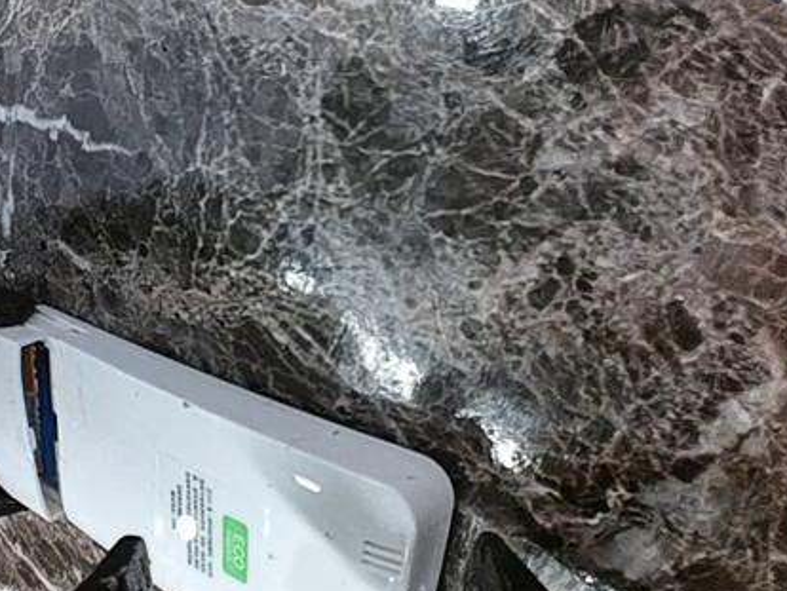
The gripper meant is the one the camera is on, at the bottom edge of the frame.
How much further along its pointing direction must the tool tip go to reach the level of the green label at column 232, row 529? approximately 20mm
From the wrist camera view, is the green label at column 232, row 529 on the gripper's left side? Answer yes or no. yes
